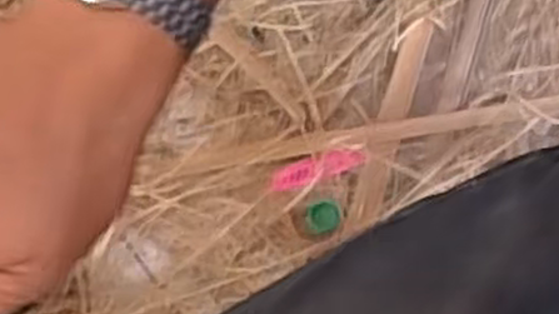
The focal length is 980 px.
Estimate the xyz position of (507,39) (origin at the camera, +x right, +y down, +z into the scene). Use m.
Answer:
(0.222, -0.115, 0.951)

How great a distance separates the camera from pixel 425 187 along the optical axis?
0.904 m

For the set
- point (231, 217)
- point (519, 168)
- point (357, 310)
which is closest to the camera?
point (357, 310)

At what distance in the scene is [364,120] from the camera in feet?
3.012

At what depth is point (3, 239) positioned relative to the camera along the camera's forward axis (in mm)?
338

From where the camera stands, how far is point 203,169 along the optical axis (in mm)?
908

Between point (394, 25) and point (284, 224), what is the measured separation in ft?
0.733

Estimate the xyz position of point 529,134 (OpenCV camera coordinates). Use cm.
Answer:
(23.5, -2.1, 91.6)

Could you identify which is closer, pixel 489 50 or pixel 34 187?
pixel 34 187

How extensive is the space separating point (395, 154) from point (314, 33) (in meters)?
0.148

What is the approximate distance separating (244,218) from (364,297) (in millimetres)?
436

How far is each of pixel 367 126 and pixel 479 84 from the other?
118mm

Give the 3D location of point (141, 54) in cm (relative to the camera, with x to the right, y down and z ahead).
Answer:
(-4.8, -3.6, 34.8)

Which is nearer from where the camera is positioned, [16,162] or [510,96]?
[16,162]

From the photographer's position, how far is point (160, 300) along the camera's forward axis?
88.1 centimetres

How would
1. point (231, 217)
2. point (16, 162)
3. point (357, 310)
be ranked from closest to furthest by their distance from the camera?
point (16, 162)
point (357, 310)
point (231, 217)

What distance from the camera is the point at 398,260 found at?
487 millimetres

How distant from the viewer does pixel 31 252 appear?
342 millimetres

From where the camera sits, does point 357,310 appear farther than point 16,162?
Yes

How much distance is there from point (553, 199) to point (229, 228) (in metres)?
0.455

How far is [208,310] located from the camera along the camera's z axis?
88.3 cm

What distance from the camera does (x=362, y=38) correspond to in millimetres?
951

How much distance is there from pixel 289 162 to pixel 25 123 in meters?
0.575
